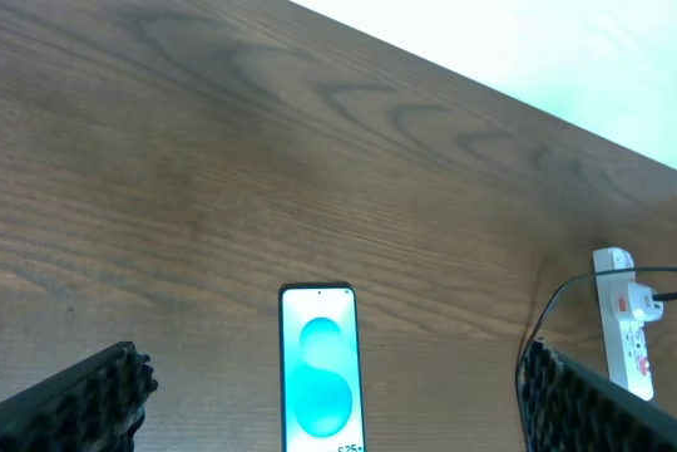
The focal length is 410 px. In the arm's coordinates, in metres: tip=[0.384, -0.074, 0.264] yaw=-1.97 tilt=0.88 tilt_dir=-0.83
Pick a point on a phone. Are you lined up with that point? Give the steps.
Phone: pixel (319, 333)
Spot straight below the gripper: (185, 362)
Offset right in the picture ≈ 0.110 m
Offset up in the picture ≈ 0.027 m
Picture right, in the arm's axes = (cos(yaw), sin(yaw)) = (cos(-1.97), sin(-1.97)) = (-0.389, -0.921)
Picture up, in the arm's axes = (-sin(yaw), cos(yaw)) = (0.921, -0.389)
Move = offset right × picture right + offset up × picture up = 0.110 × (-0.389, -0.921) + 0.027 × (0.921, -0.389) = (-0.018, -0.112) m
New position = tip + move = (0.384, -0.074) + (-0.018, -0.112) = (0.366, -0.186) m
Distance to move = √((-0.018)² + (-0.112)²) = 0.113 m
Lined up (within 0.02 m)? 0.113 ≥ 0.02, so no
